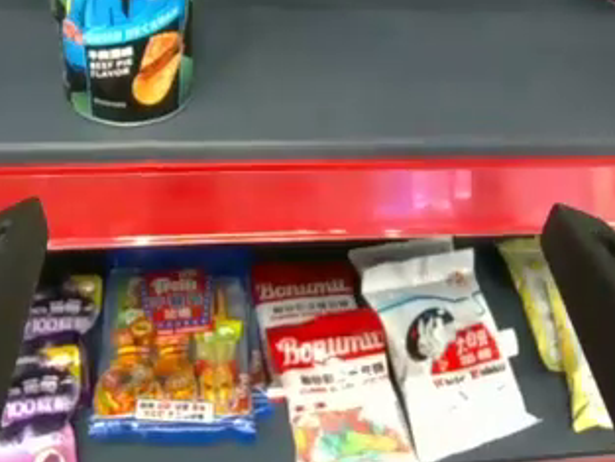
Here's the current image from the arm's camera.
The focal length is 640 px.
Operator: Is it the case that the spot at (x=215, y=79) lies farther from the camera than the spot at (x=586, y=10)? (Y/N)
Robot: N
Operator: How long would a straight line from the spot at (x=236, y=205) to the spot at (x=215, y=79) be? Give it in centimeters.
Robot: around 8.2 centimetres
Operator: Could you estimate how much farther the spot at (x=592, y=417) is from the camera than the spot at (x=236, y=205)? Give it in centimeters.
Robot: around 39.9 centimetres
Operator: Kindly provide the distance between the spot at (x=592, y=417) and the spot at (x=586, y=10). Give it in centimeters.
Robot: around 44.0 centimetres
Operator: Estimate the depth separation of the spot at (x=219, y=56) relative to the spot at (x=30, y=179). Give it in centimeters.
Robot: around 8.2 centimetres
